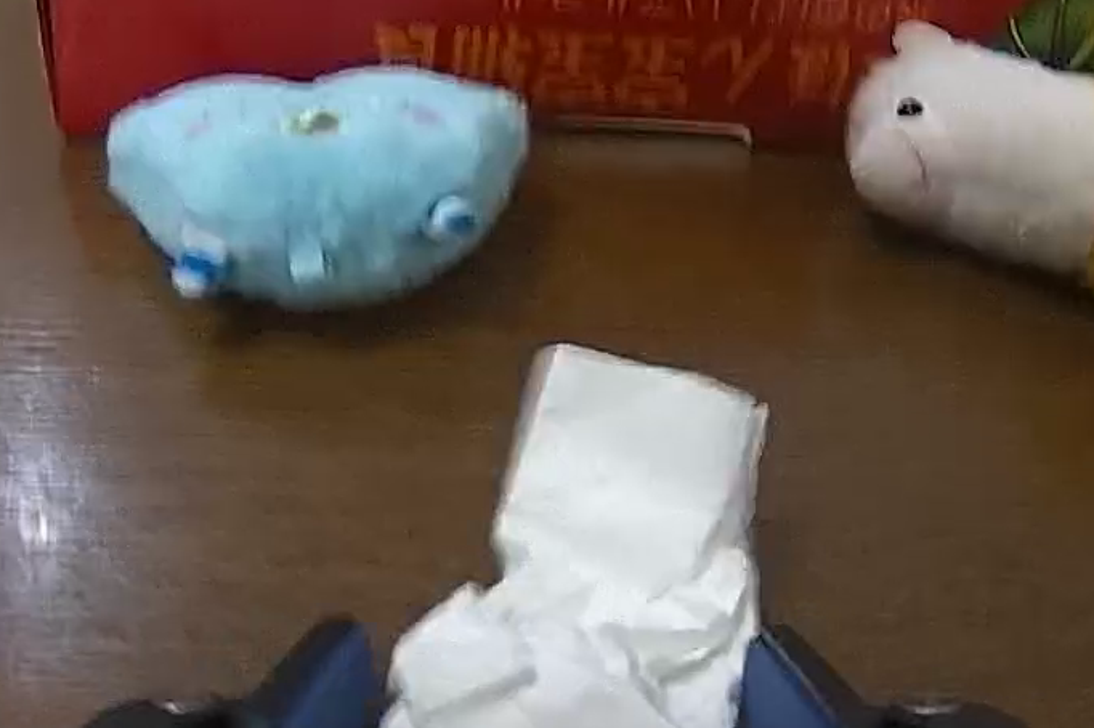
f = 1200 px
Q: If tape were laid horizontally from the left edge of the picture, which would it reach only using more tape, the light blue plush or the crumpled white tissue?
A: The crumpled white tissue
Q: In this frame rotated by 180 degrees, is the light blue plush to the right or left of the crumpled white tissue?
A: Right
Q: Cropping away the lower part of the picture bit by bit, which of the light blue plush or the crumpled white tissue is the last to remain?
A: The light blue plush
